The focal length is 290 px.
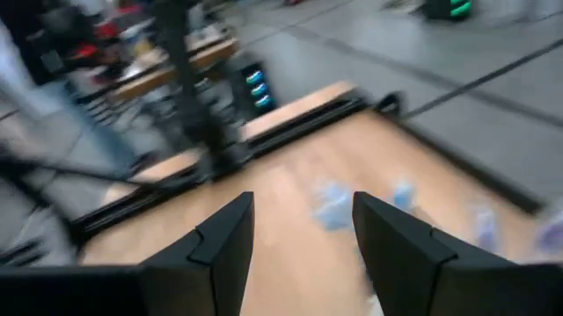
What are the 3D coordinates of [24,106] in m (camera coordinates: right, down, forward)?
(-4.454, -0.855, 4.920)

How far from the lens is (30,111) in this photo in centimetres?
498.9

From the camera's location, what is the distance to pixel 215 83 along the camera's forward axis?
3.004 m

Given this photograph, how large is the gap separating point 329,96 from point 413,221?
28.93 inches

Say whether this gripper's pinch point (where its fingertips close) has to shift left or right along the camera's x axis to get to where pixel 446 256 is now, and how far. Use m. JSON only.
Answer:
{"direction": "right", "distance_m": 0.025}

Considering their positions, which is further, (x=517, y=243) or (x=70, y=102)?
(x=70, y=102)

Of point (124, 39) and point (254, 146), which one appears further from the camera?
point (124, 39)

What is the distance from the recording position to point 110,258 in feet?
1.852

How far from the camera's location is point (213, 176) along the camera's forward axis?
0.646 m

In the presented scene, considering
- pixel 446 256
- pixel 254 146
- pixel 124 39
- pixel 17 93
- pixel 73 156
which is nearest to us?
pixel 446 256

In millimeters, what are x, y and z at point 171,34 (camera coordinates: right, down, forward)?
(-212, -235, 550)

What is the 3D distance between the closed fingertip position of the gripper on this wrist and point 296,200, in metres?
0.420

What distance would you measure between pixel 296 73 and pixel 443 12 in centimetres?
169.7

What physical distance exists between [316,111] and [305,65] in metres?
2.843

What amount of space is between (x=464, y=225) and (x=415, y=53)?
278.7 cm

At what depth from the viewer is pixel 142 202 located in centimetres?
65.2

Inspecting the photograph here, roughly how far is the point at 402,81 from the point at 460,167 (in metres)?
2.182

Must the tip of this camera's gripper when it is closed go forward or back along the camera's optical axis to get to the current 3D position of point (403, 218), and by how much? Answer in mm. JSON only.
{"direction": "back", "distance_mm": 28}

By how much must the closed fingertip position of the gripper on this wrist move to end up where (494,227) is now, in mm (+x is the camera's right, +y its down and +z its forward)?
(269, 76, 259)

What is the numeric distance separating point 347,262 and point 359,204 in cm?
33.3

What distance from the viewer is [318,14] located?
16.719ft

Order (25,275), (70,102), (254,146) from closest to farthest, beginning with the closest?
(25,275)
(254,146)
(70,102)

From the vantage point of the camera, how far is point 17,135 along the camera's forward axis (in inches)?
186.05

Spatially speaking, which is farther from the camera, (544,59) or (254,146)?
(544,59)

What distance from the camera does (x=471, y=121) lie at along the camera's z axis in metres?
1.759

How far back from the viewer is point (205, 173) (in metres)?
0.650

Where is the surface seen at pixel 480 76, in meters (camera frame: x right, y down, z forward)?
(1.484, -0.586, 2.094)
